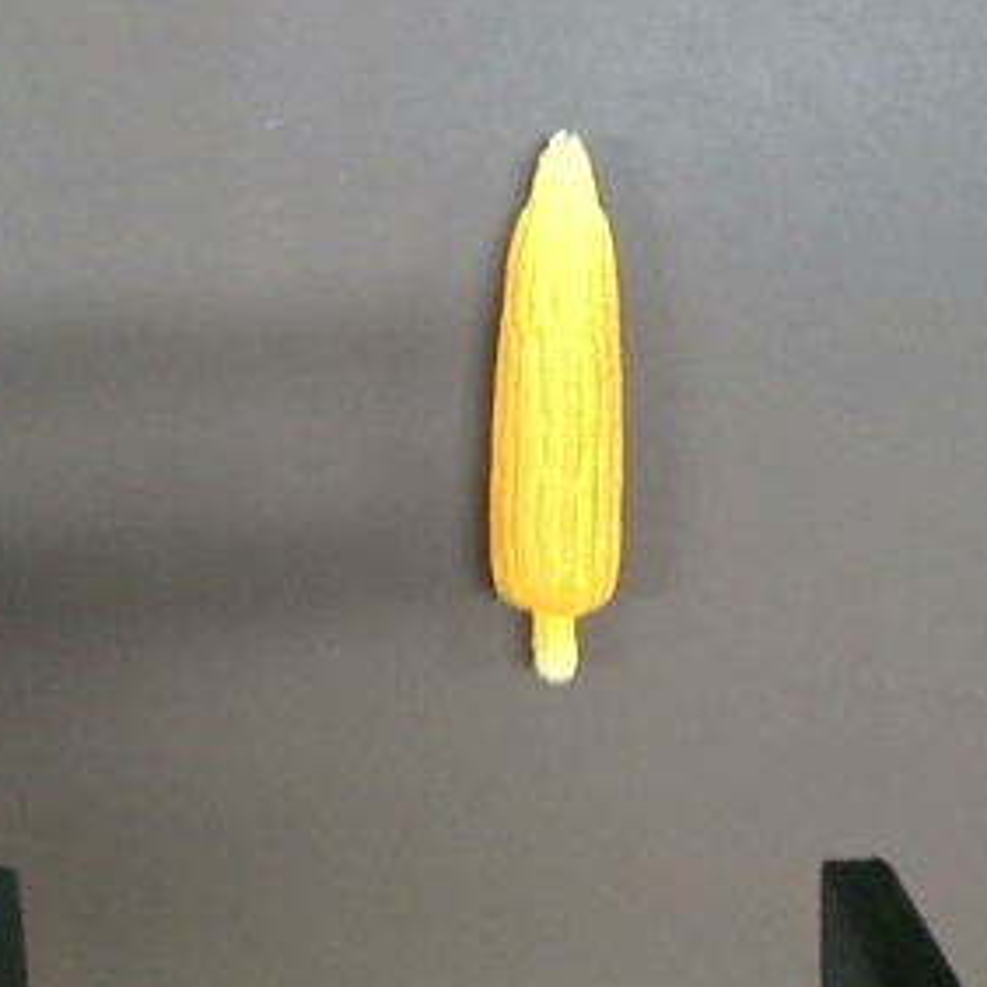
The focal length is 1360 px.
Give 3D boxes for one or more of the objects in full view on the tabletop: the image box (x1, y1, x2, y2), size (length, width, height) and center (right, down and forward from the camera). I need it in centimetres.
yellow toy corn: [490, 133, 623, 682], [20.5, 4.6, 4.0], [2.3, -2.9, 51.4] cm

